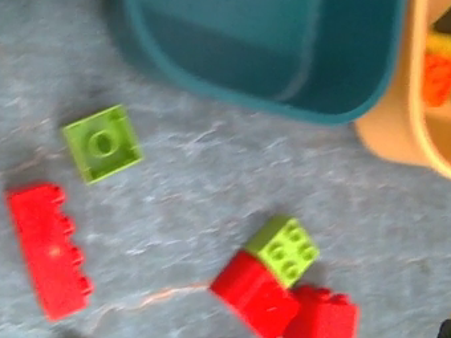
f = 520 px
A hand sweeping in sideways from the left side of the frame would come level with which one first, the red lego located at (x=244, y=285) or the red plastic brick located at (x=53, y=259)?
the red plastic brick
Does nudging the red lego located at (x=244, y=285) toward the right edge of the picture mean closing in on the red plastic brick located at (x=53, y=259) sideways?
no
